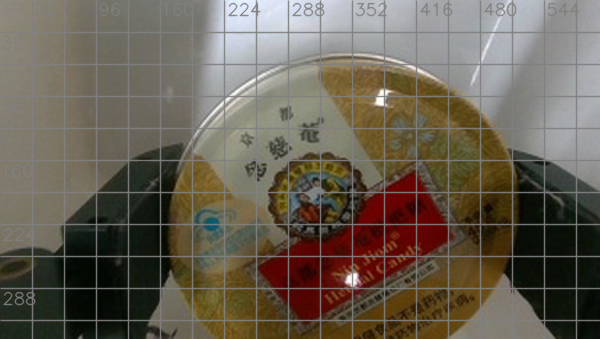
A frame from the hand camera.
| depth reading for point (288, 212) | 7.6cm. |
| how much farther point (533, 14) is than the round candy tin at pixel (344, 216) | 2.3cm. |
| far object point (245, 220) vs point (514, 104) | Point (514, 104). |
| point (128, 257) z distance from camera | 6.9cm. |
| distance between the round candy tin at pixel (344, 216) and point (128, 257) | 3.7cm. |
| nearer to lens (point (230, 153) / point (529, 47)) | Point (230, 153). |
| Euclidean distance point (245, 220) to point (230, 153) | 1.3cm. |
